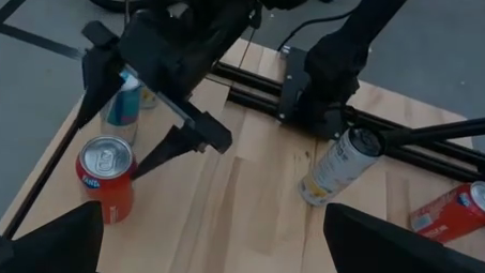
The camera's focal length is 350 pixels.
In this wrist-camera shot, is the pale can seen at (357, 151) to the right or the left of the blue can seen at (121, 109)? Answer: right
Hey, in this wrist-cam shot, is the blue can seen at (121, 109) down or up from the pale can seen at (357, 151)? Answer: up
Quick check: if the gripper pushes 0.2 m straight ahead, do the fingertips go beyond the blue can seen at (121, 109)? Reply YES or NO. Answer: NO.
